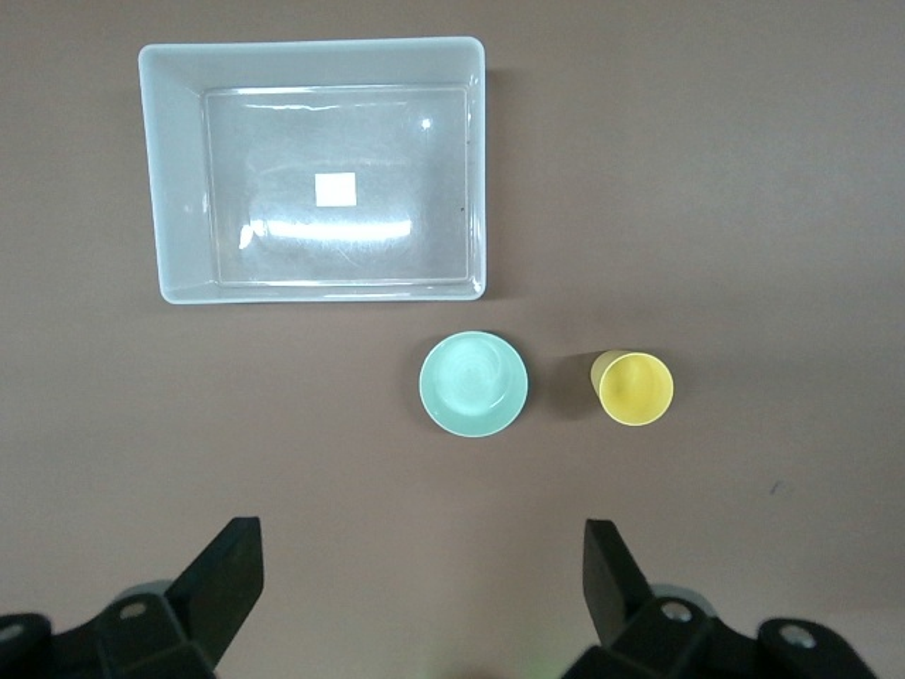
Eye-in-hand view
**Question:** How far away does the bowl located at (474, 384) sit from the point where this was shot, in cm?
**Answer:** 64.7 cm.

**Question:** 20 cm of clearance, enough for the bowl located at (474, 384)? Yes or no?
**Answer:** Yes.

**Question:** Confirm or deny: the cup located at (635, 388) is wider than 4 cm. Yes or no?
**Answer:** Yes.

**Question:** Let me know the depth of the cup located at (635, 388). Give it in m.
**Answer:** 0.617 m.

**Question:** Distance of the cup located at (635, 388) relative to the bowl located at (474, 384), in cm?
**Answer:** 18.3 cm.

